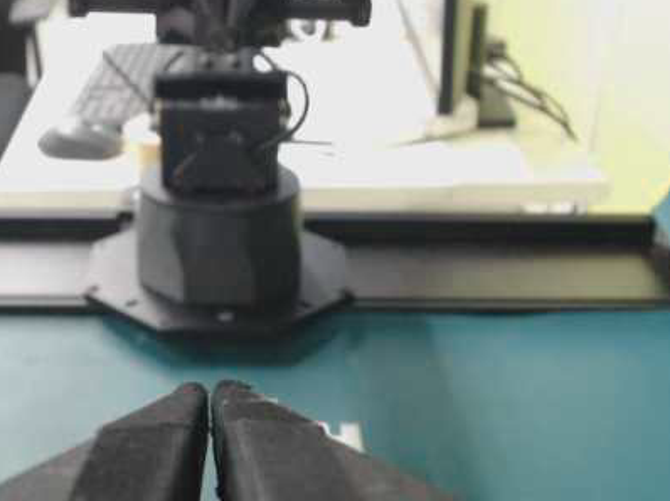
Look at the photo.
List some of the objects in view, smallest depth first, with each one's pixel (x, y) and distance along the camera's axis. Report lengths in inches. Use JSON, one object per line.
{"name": "computer mouse", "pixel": [74, 138], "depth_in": 43.9}
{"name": "black keyboard", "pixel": [120, 88], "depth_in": 50.6}

